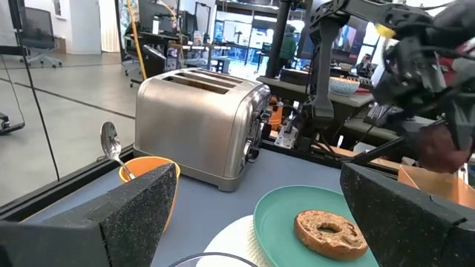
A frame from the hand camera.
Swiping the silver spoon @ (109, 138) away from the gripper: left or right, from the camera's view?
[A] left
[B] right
[A] left
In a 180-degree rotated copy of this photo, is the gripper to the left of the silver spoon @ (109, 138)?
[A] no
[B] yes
[B] yes
